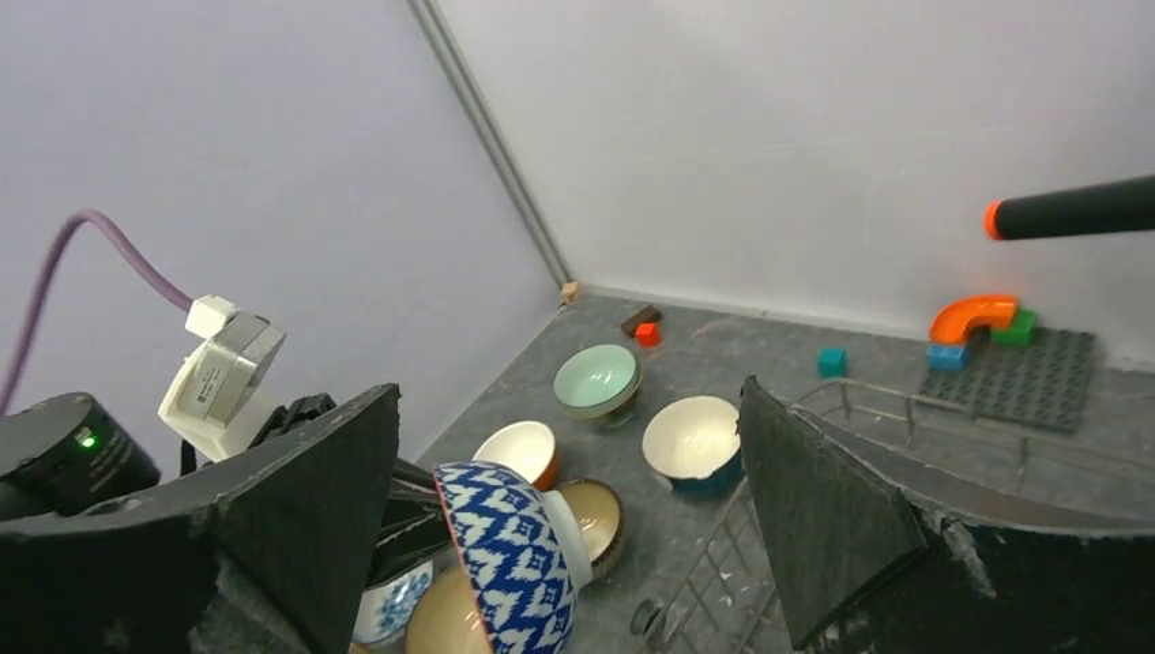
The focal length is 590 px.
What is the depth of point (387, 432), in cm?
13.8
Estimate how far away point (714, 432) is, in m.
0.619
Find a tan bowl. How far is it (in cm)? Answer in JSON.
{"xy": [591, 497], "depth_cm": 62.1}
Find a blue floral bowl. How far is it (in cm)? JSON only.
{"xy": [515, 530], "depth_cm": 25.4}
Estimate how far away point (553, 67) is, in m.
0.793
